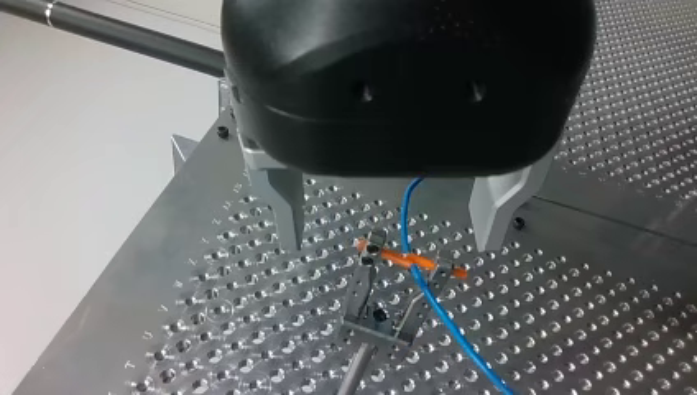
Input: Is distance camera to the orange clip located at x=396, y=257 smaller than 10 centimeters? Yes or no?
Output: no
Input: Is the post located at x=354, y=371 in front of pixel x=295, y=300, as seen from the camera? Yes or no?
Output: yes
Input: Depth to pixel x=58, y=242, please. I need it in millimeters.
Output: Its depth is about 1225 millimeters.
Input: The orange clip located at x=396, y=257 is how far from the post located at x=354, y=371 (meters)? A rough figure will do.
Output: About 0.08 meters apart.
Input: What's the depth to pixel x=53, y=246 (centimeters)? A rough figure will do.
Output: 122 centimeters.
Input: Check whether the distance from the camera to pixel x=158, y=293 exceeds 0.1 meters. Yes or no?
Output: yes
